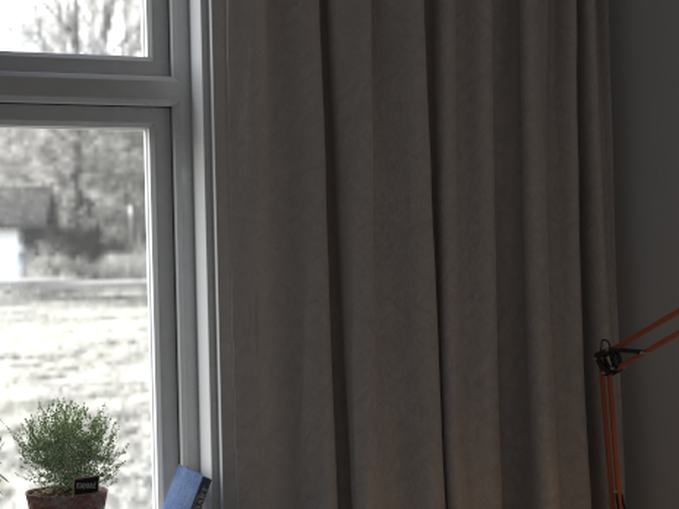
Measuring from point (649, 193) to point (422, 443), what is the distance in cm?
71

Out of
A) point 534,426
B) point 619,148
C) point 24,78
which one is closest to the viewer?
point 24,78

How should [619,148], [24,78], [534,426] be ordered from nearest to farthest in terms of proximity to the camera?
[24,78] < [534,426] < [619,148]

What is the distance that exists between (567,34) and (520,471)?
90 cm

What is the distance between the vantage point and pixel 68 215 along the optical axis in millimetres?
2529

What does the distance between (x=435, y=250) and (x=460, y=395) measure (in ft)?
0.98

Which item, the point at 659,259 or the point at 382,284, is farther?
the point at 659,259

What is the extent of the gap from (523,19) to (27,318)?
45.7 inches

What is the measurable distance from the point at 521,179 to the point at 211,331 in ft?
2.37

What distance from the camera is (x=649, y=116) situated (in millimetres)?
2771

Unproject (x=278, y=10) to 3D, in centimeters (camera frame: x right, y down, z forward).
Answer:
(-12, -47, 252)

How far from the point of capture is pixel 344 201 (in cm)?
250

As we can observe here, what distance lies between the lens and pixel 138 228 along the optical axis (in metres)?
2.59

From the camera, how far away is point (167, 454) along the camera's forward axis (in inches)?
101

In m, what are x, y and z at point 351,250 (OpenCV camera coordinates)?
(0.02, -0.01, 2.49)

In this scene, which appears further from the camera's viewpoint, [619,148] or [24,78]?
[619,148]

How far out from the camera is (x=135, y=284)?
258 cm

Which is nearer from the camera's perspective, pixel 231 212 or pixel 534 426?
pixel 231 212

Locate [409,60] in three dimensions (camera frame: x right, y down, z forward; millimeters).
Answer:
(132, -377, 2582)

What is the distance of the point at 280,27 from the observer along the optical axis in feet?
8.27

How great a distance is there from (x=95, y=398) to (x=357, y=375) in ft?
1.72

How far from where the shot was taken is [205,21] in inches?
100

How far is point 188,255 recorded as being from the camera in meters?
2.58
